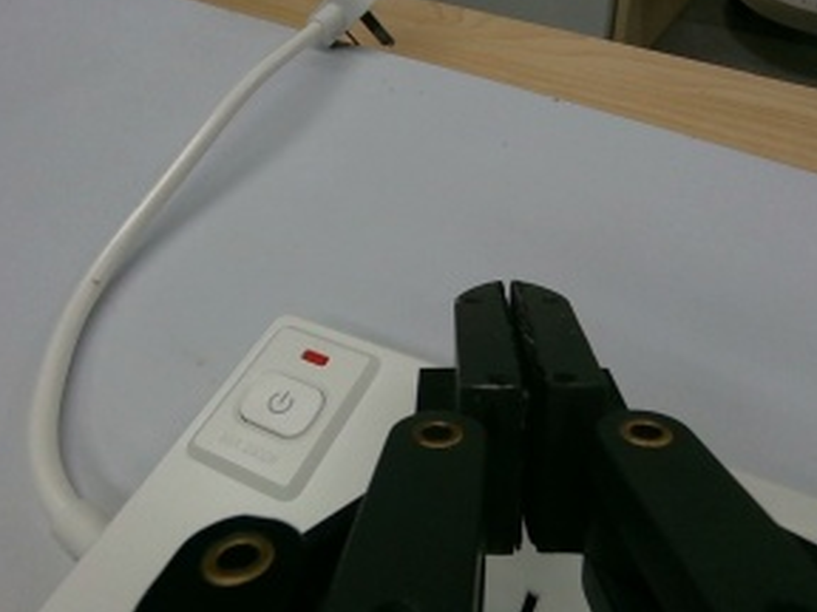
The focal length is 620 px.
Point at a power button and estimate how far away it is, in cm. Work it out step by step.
Position in the image: (285, 400)
Endpoints: (270, 431), (293, 380)
Apparent size = √((293 - 270)² + (431 - 380)²) = 56 px
Real size ≈ 1.2 cm
Distance = focal length · real size / apparent size = 620 · 1.2 / 56 = 13.3 cm
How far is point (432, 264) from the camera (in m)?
0.20
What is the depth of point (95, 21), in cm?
34.3
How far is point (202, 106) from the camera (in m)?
0.28
